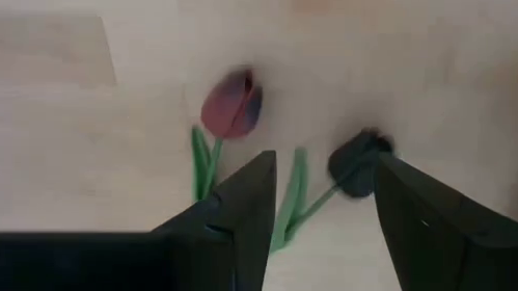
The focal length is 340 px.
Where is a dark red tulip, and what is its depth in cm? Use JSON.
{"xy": [232, 105], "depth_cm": 19.2}
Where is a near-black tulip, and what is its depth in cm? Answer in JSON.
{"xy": [354, 164], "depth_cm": 20.9}
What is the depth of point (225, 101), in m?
0.19
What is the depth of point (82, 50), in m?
0.22
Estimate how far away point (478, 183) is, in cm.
23.5
